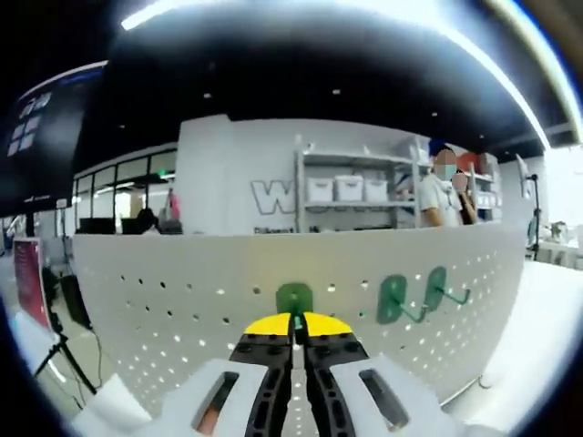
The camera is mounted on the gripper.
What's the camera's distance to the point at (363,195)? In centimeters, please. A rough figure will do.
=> That's 208 cm.
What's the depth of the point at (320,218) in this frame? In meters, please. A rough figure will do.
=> Somewhere near 2.52 m.
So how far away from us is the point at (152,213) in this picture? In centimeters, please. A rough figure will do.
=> About 158 cm.
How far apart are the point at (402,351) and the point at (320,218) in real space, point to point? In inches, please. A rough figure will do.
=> About 95 in, straight-line.
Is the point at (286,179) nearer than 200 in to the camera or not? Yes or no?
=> Yes.
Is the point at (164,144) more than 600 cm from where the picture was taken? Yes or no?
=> No.
